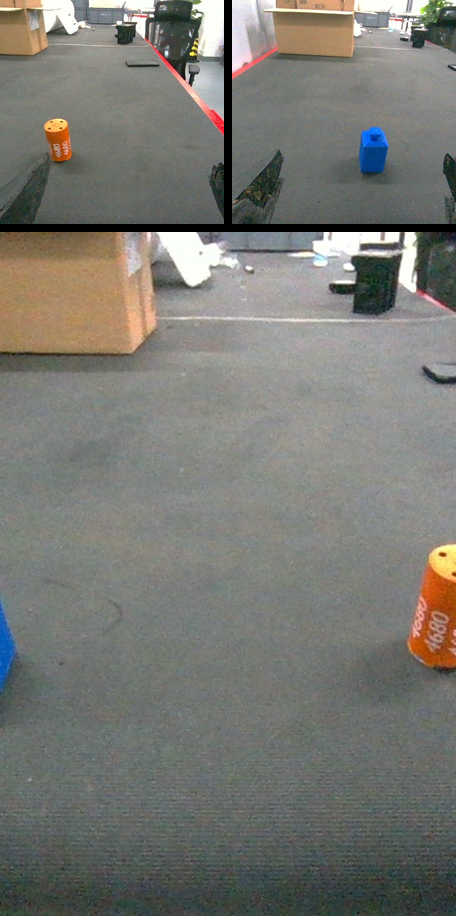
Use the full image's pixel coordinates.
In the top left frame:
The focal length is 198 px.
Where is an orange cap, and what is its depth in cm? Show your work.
Location: (58, 140)
Opposite edges: (54, 119), (61, 161)
Size in pixels = sqrt((61 - 54)**2 + (161 - 119)**2) = 43 px
Actual size ~ 8.8 cm
Depth = focal length * actual size / size in pixels = 198 * 8.8 / 43 = 40.5 cm
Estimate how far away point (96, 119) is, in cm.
55.8
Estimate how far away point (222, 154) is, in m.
0.44
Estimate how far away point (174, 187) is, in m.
0.36
